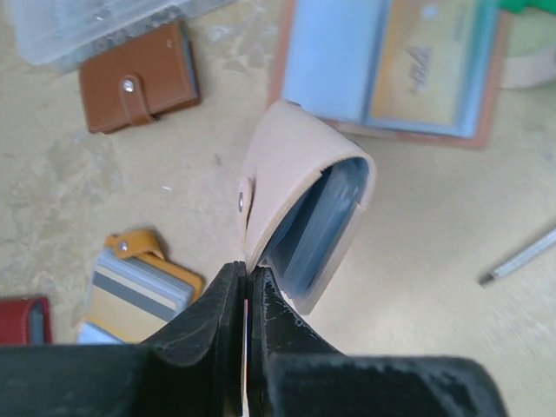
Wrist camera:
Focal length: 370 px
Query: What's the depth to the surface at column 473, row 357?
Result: 25.6 cm
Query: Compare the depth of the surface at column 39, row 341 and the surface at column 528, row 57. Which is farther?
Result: the surface at column 39, row 341
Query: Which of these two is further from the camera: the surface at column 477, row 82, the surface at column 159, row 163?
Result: the surface at column 159, row 163
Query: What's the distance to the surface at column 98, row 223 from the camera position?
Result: 34.4 cm
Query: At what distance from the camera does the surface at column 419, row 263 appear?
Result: 26.7 cm
